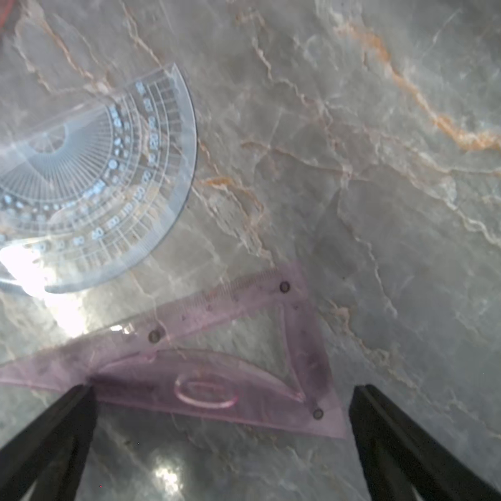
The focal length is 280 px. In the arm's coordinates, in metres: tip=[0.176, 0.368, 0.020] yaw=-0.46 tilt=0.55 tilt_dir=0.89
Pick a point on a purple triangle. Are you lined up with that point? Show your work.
Purple triangle: at (208, 347)
Going straight down, the gripper lands at: (218, 390)
Error right in the picture ≈ -0.003 m
Error up in the picture ≈ 0.015 m
Picture right, in the arm's axes = (cos(yaw), sin(yaw)) = (cos(-0.46), sin(-0.46)) = (0.896, -0.444)
Picture up, in the arm's axes = (-sin(yaw), cos(yaw)) = (0.444, 0.896)
Move = error right × picture right + error up × picture up = -0.003 × (0.896, -0.444) + 0.015 × (0.444, 0.896) = (0.004, 0.015) m
Target = tip + move = (0.176, 0.368) + (0.004, 0.015) = (0.180, 0.383) m
Length of the move = √(0.004² + 0.015²) = 0.016 m
Lined up (within 0.02 m)? 0.016 < 0.02, so yes
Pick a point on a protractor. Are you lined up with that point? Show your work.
Protractor: at (52, 186)
Going straight down, the gripper lands at: (218, 390)
Error right in the picture ≈ -0.060 m
Error up in the picture ≈ 0.070 m
Picture right, in the arm's axes = (cos(yaw), sin(yaw)) = (cos(-0.46), sin(-0.46)) = (0.896, -0.444)
Picture up, in the arm's axes = (-sin(yaw), cos(yaw)) = (0.444, 0.896)
Move = error right × picture right + error up × picture up = -0.060 × (0.896, -0.444) + 0.070 × (0.444, 0.896) = (-0.023, 0.089) m
Target = tip + move = (0.176, 0.368) + (-0.023, 0.089) = (0.153, 0.457) m
Length of the move = √((-0.023)² + 0.089²) = 0.092 m
Lined up (within 0.02 m)? 0.092 ≥ 0.02, so no
